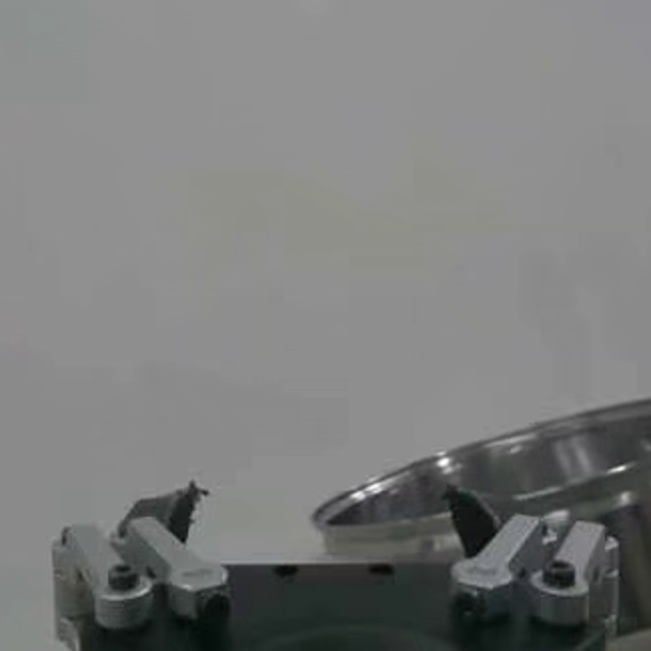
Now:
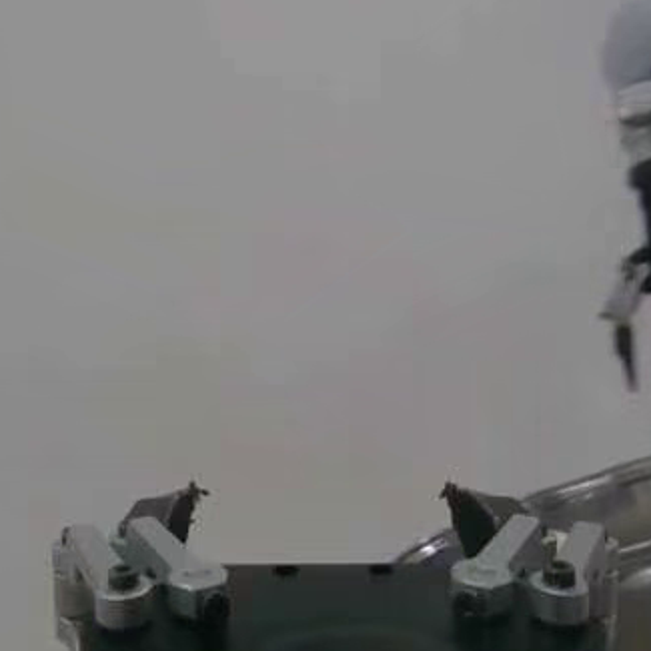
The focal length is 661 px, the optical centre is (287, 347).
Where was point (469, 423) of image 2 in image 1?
[412, 376]
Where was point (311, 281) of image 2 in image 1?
[265, 227]
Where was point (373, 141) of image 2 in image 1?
[336, 87]
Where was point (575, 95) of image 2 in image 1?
[541, 55]
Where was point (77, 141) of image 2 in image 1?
[28, 65]
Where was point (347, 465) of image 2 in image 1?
[290, 411]
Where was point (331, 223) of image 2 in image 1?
[288, 169]
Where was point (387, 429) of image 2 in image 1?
[332, 378]
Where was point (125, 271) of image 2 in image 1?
[74, 205]
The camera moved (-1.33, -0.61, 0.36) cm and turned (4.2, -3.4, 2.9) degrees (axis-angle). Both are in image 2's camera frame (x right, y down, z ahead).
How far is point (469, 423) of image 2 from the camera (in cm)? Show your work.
Same point in image 1: (412, 376)
Lens distortion: small
With the camera's turn undone = (412, 376) rotated by (-4.2, 3.4, -2.9) degrees = (457, 418)
Shift in x = 457 - 469 = -12 px
Pixels from centre = 457 - 287 = 170 px
Depth = (focal length · move right - pixels from centre · move ahead) / shift = (661 · (-1.33) - 170 · 0.36) / (-12) = (-879.13 - 61.2) / (-12) = -940.33 / (-12) = 78.4 cm
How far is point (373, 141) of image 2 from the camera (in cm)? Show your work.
Same point in image 1: (336, 87)
Lens distortion: small
With the camera's turn undone = (336, 87) rotated by (-4.2, 3.4, -2.9) degrees = (362, 137)
Shift in x = 362 - 373 = -11 px
Pixels from centre = 362 - 287 = 75 px
Depth = (focal length · move right - pixels from centre · move ahead) / shift = (661 · (-1.33) - 75 · 0.36) / (-11) = (-879.13 - 27) / (-11) = -906.13 / (-11) = 82.4 cm
